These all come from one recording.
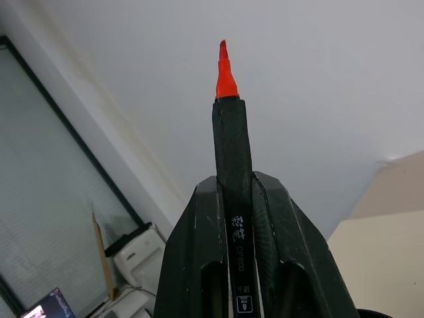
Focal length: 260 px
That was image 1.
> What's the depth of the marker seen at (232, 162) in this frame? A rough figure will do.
9 cm
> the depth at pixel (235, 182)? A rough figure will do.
9 cm
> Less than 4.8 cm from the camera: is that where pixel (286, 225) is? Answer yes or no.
no
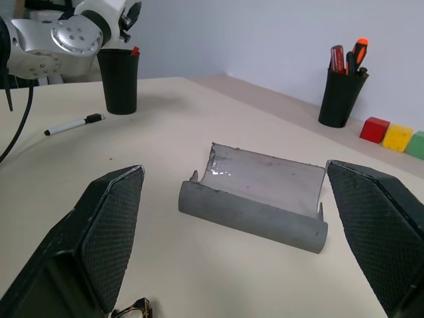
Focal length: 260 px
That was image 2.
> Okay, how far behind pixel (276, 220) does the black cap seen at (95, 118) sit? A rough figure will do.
22 cm
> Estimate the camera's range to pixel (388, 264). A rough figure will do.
7 cm
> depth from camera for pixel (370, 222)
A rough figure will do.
7 cm
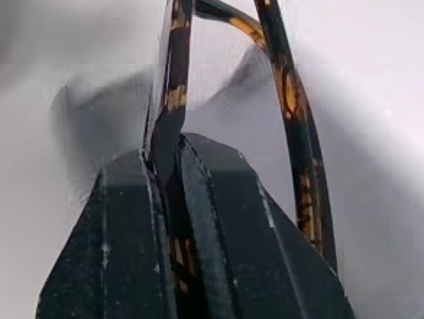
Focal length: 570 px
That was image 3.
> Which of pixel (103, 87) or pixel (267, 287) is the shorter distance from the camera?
pixel (267, 287)
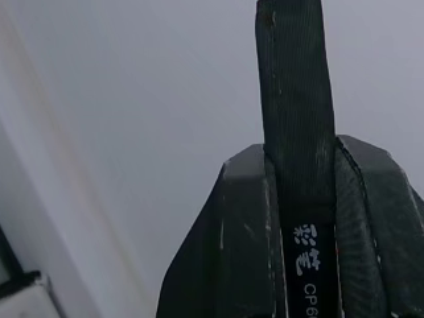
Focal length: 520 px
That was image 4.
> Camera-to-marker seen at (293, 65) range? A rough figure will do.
9 cm
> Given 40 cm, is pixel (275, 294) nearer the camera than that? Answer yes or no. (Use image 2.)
yes
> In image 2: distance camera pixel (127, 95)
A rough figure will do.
50 cm
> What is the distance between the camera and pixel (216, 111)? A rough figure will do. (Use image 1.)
10 cm
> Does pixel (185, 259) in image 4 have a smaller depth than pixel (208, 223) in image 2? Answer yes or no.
yes
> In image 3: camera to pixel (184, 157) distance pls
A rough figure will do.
8 cm
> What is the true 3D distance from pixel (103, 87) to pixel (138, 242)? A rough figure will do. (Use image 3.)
25 cm
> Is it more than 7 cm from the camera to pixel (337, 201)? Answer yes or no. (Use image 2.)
yes
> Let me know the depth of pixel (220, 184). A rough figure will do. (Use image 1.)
9 cm
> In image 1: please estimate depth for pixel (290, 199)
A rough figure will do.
7 cm
